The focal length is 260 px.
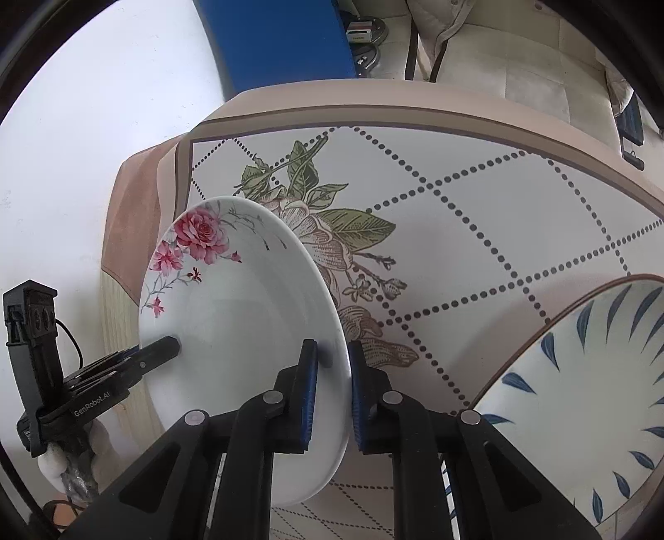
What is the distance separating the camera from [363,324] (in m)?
0.130

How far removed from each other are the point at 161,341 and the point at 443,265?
209mm

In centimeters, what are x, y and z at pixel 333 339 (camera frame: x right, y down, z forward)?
(0.1, 2.3, 10.1)

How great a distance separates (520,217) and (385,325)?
0.085m

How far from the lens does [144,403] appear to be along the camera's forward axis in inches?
12.42

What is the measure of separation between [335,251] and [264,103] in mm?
131

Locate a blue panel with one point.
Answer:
[282, 42]

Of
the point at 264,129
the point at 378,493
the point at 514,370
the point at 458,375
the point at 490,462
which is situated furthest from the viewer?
the point at 264,129

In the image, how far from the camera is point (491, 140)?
0.304 ft

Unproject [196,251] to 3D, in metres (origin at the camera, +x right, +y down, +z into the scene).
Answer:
(-0.096, -0.022, 0.165)

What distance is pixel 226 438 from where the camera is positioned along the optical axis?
0.063 m

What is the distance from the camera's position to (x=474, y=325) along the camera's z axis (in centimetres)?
10.4

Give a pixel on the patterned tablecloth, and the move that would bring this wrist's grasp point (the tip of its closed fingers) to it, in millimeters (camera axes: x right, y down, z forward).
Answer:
(457,208), offset (58, -71, -24)

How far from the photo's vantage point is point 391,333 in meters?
0.123

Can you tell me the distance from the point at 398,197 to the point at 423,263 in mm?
35

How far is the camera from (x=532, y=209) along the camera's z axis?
3.43 inches

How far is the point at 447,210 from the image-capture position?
0.352 feet

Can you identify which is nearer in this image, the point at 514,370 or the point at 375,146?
the point at 514,370

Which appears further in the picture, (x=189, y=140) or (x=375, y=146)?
(x=189, y=140)
